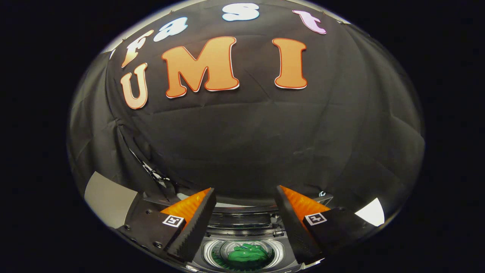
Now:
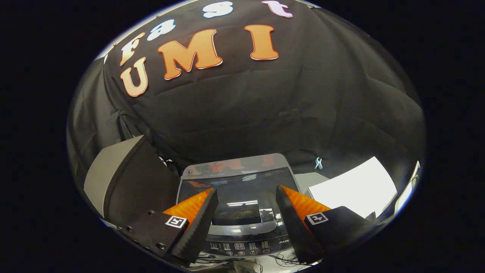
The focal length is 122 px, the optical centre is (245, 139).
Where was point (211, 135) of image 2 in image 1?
[215, 166]
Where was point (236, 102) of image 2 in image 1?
[248, 138]
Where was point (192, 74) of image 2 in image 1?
[200, 96]
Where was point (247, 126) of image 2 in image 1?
[256, 162]
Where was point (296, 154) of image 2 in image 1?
[301, 187]
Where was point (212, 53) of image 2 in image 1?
[227, 71]
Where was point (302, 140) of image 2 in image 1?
[310, 176]
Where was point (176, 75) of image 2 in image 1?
[180, 94]
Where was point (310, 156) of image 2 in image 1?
[315, 190]
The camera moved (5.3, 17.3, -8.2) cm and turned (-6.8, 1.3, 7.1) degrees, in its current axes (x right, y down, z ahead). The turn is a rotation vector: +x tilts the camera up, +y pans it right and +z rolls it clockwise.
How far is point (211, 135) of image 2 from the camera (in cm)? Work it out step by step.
Match in image 1: (215, 166)
Lens distortion: too large to triangulate
Estimated depth: about 86.7 cm
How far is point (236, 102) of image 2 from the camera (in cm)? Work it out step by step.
Match in image 1: (248, 138)
Lens distortion: too large to triangulate
Estimated depth: about 73.0 cm
